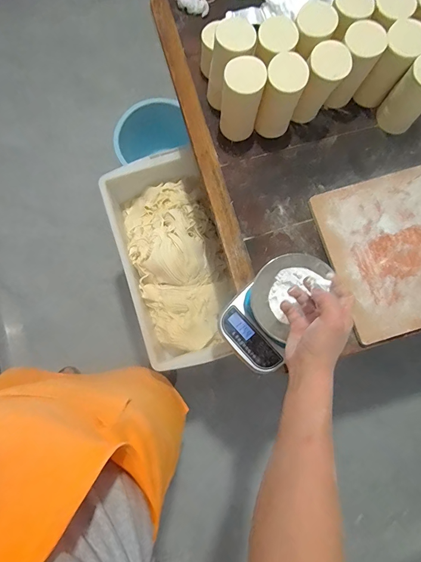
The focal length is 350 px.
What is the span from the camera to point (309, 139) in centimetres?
72.4

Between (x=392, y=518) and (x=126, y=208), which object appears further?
(x=392, y=518)

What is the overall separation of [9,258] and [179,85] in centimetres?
113.9

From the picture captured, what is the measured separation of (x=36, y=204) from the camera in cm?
156.2

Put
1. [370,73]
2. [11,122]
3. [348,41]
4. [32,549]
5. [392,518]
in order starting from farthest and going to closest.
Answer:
[11,122] → [392,518] → [370,73] → [348,41] → [32,549]

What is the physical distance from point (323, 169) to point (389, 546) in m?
1.38

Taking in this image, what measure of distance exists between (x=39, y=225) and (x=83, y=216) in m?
0.20

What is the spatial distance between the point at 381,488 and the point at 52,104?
2.13 m

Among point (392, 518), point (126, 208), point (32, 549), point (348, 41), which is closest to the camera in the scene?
point (32, 549)

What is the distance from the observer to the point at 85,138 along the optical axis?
159.8 centimetres

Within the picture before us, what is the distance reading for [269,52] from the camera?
23.75 inches

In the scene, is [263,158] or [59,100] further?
[59,100]

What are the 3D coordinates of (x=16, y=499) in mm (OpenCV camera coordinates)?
(-145, 163, 256)

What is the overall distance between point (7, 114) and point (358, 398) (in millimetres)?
1973

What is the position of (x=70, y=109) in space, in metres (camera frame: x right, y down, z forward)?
(-0.649, -0.791, 1.582)

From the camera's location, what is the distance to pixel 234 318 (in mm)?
643

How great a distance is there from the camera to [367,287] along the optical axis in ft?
2.16

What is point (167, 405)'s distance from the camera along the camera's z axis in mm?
733

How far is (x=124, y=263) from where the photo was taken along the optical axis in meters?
0.84

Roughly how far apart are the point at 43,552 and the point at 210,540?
127.8cm

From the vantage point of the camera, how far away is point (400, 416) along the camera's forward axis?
1.37 m

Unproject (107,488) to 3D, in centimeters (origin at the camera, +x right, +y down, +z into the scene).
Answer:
(-10.9, 22.0, 36.4)
